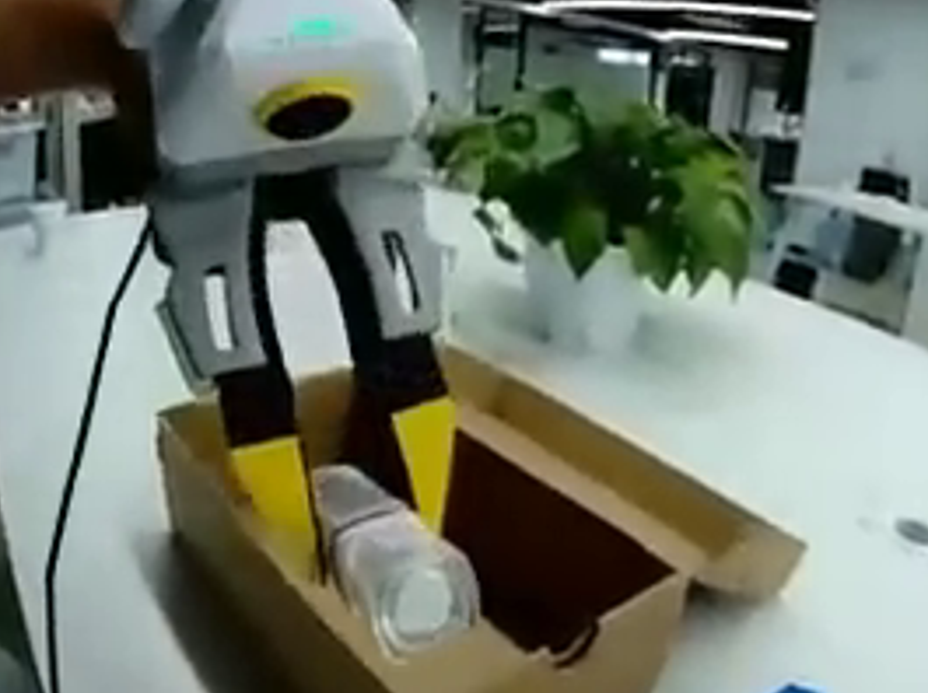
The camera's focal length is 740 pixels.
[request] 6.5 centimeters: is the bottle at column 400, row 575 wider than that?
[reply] no
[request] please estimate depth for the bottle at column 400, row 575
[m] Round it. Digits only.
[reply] 0.18
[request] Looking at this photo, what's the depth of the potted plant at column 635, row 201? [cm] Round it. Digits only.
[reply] 74
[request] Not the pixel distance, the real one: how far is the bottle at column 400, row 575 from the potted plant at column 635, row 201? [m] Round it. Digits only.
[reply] 0.65
